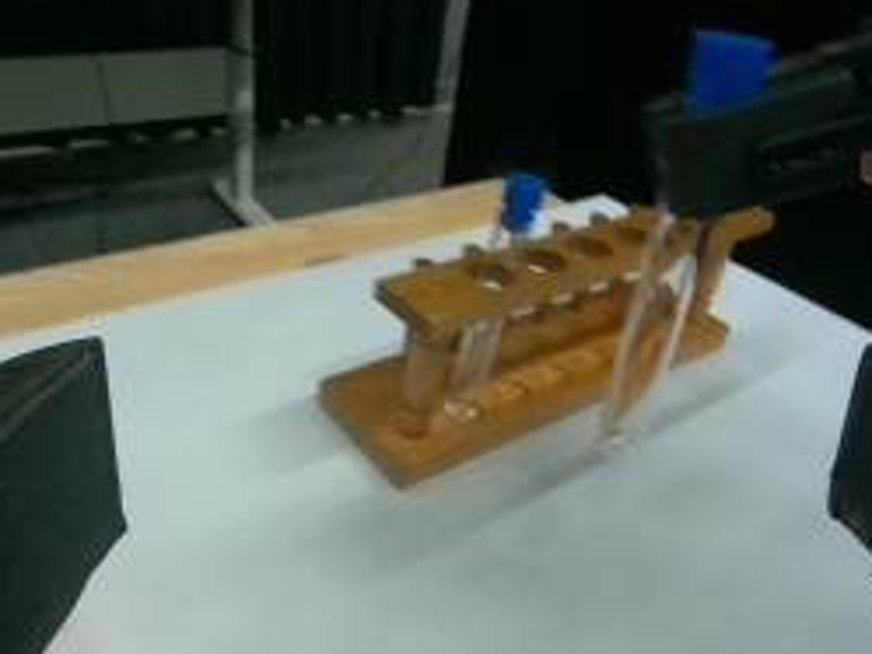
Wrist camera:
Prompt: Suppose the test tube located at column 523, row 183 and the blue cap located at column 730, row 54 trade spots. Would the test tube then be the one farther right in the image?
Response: yes

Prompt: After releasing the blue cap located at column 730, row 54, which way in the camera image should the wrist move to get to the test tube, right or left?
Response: left

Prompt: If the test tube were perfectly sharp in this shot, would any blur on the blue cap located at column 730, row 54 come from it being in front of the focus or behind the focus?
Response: in front of the focus

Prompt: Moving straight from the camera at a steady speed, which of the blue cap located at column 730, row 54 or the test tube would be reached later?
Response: the test tube

